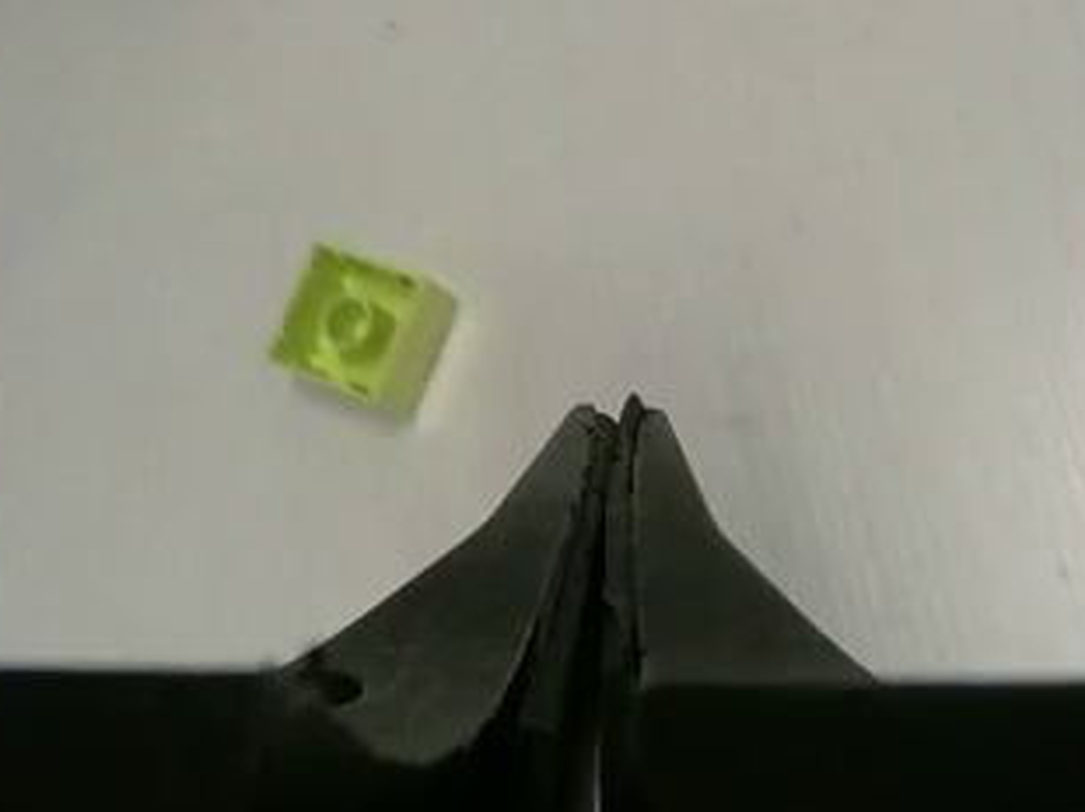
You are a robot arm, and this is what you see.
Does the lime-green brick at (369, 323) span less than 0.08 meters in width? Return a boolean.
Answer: true
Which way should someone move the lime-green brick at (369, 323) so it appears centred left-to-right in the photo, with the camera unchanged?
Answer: right
